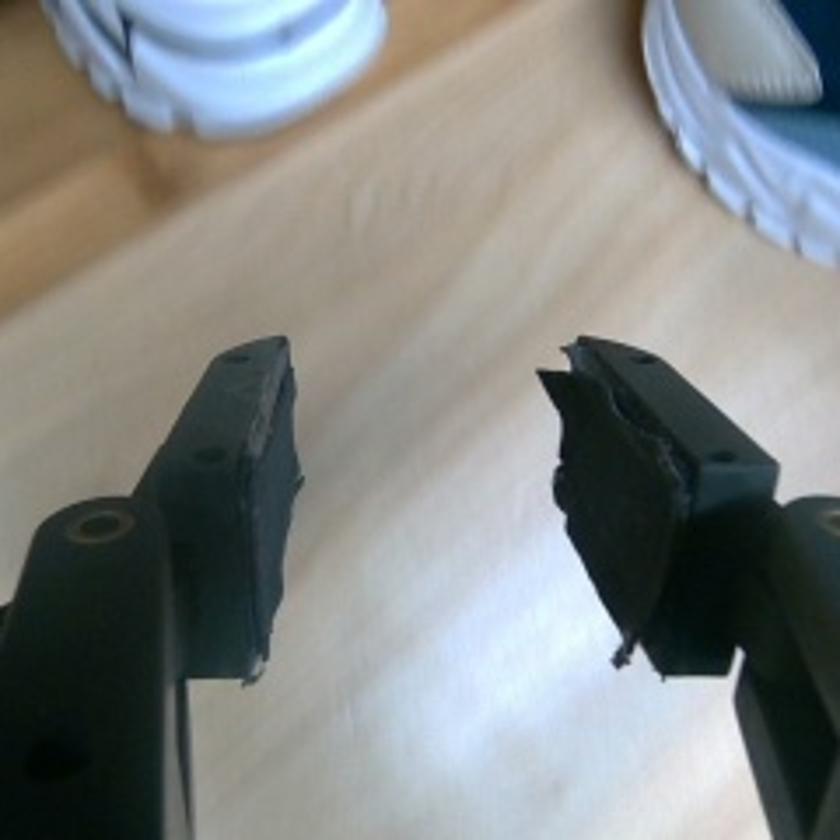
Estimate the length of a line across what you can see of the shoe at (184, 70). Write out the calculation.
Real span ≈ 7.0 cm
Edge pixels: (89, 70), (362, 70)
Apparent span = 362 − 89 = 273 px
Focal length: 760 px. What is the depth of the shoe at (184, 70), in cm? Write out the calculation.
Distance = focal length × real span / apparent span = 760 × 7.0 / 273 = 19.5 cm
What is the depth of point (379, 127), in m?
0.222
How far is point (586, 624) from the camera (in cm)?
20.1
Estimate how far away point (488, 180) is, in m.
0.224
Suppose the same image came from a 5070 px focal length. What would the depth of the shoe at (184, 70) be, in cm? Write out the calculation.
Distance = focal length × real span / apparent span = 5070 × 7.0 / 273 = 130.0 cm
